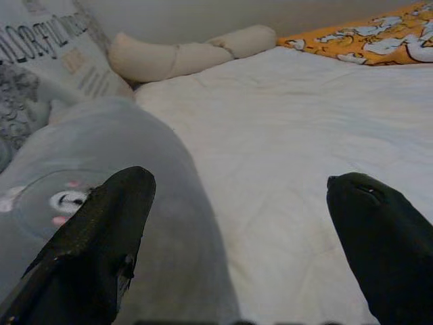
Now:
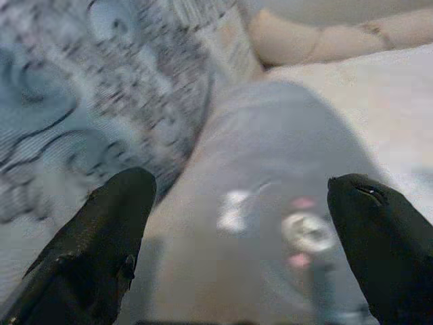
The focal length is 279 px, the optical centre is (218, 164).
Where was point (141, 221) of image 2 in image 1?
on the gripper
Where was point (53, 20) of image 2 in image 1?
out of view
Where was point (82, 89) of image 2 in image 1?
out of view
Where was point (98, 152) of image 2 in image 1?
out of view
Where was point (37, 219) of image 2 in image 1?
out of view
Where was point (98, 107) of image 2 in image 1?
out of view
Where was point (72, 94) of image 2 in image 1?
out of view
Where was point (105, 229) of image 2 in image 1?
on the gripper
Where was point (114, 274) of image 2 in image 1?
on the gripper
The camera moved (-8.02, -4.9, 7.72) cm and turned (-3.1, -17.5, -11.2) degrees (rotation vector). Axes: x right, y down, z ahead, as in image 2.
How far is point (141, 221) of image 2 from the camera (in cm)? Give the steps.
Same point in image 1: it moves with the camera, so can't triangulate
Depth: about 9.0 cm
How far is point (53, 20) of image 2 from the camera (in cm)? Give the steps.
Same point in image 1: out of view, so can't triangulate
Depth: about 19.4 cm
